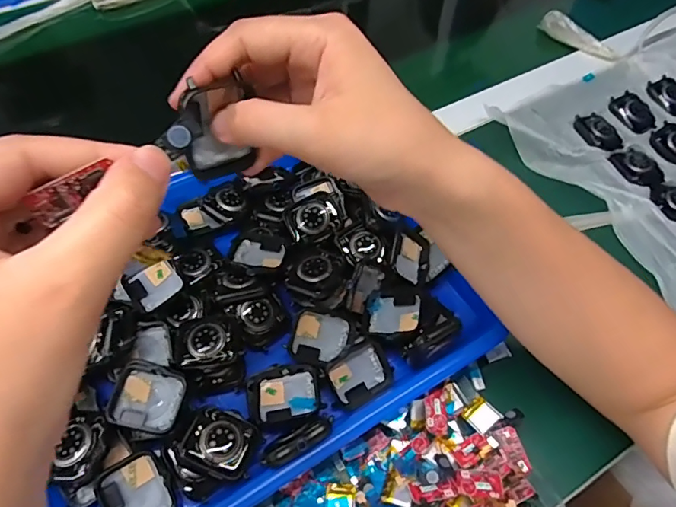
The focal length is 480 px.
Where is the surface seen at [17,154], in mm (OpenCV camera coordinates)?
(-91, -28, 137)

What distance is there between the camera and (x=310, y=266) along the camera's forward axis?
1.120 feet

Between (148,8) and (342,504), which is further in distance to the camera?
(148,8)

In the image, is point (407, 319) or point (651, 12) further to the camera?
point (651, 12)

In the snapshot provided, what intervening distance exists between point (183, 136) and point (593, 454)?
34.6cm

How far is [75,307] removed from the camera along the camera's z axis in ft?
0.413

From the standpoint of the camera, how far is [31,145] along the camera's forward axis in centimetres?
14.0

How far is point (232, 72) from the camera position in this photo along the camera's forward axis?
21.3 cm

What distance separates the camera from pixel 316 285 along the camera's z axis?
33.1 centimetres

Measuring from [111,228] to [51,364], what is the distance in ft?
0.125

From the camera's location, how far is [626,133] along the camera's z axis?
464 mm

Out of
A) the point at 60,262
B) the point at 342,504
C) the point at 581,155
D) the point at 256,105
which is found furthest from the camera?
the point at 581,155

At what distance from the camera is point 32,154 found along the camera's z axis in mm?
139

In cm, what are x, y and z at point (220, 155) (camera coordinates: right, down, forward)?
(-5.6, -4.7, 22.9)

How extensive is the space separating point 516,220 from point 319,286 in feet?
0.471

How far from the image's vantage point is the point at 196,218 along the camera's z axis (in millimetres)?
393

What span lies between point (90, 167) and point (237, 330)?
192 millimetres

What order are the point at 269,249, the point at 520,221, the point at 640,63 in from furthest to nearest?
the point at 640,63 > the point at 269,249 > the point at 520,221

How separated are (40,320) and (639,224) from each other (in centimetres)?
44.3

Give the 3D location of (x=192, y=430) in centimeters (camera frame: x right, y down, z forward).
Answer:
(-8.6, 10.4, 28.3)

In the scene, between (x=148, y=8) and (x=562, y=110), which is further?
(x=148, y=8)

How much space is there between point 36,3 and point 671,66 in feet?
2.453

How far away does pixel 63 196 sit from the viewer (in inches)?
5.80
